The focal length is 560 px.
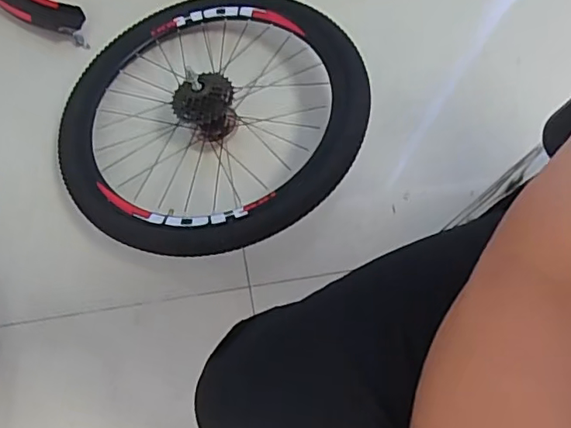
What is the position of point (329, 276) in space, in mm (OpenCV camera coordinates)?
(72, 105, 957)

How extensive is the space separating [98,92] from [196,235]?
0.336 metres

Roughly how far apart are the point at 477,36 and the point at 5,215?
1.505 m

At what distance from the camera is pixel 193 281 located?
0.904m

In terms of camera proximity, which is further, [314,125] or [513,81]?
[513,81]

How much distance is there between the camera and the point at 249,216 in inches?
31.56

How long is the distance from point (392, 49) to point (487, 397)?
60.77 inches

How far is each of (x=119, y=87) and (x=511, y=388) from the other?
838mm

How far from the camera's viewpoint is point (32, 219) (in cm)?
98.1

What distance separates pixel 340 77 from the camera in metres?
0.888

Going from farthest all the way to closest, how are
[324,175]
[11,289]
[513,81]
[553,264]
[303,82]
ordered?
[513,81]
[11,289]
[303,82]
[324,175]
[553,264]

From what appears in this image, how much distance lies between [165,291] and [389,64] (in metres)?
1.173

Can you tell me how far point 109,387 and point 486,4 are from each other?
56.01 inches

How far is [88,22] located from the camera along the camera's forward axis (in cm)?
98.9

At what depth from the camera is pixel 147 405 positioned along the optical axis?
81.8 cm

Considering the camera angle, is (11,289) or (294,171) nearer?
(294,171)

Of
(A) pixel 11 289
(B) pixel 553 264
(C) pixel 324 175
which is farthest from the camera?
(A) pixel 11 289

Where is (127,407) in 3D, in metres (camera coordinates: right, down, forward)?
(-0.234, 0.286, 0.819)

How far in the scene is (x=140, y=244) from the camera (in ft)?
2.652

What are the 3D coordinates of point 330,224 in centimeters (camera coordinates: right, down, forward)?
(8.0, 1.9, 103.5)

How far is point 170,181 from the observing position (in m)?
1.003

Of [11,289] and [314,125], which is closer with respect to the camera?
[314,125]

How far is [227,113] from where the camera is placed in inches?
35.73
